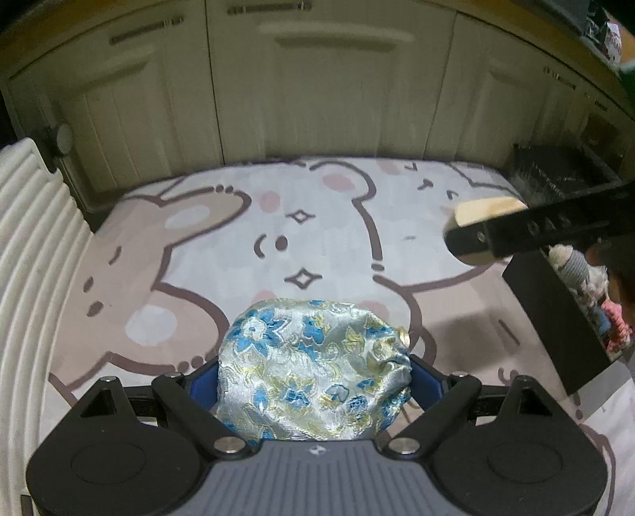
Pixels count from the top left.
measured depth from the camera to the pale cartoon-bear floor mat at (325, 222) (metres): 0.357
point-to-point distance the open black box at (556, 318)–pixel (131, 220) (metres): 0.552
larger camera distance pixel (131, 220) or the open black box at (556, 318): pixel (131, 220)
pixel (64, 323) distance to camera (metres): 0.263
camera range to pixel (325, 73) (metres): 0.340
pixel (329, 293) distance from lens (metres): 0.290
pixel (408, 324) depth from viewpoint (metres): 0.271
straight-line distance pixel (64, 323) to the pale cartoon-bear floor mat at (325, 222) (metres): 0.355
